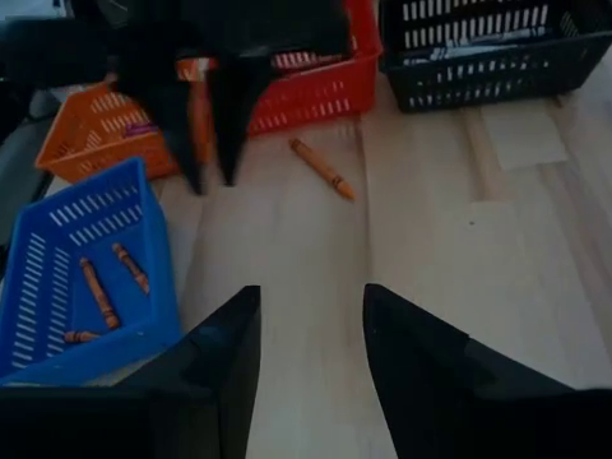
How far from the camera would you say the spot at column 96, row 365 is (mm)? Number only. 251
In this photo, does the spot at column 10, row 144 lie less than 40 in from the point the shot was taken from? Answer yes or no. no
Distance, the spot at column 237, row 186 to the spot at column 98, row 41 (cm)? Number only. 18.5
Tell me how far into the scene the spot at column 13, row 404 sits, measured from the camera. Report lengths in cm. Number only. 3.3
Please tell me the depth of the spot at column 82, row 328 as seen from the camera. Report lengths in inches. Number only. 11.8
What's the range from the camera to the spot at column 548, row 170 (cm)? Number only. 28.8
